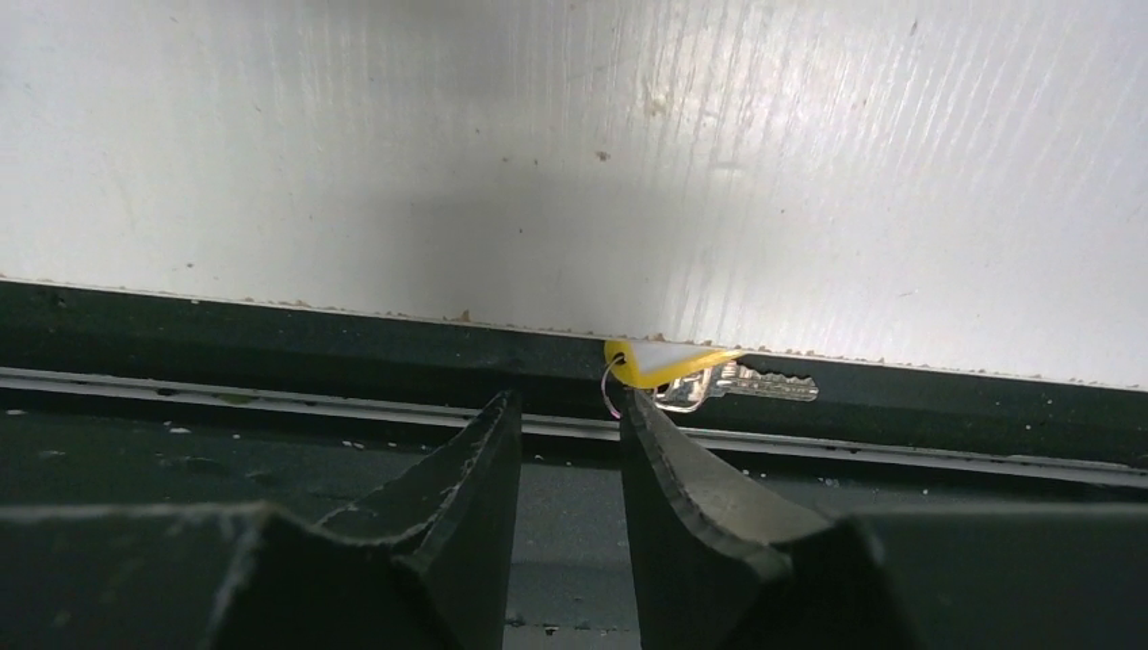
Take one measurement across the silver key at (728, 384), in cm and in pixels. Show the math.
Physical size ≈ 4.2 cm
Endpoints: (656, 392), (811, 377)
Apparent size = √((811 - 656)² + (392 - 377)²) = 156 px
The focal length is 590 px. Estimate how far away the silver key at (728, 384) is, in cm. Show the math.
Distance from the camera = focal length × physical size / apparent size = 590 × 4.2 / 156 = 15.9 cm
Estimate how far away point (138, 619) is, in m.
0.029
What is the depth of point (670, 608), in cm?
7.0
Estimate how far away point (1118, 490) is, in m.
0.170
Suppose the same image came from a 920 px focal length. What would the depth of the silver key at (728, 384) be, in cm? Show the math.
Distance from the camera = focal length × physical size / apparent size = 920 × 4.2 / 156 = 24.8 cm
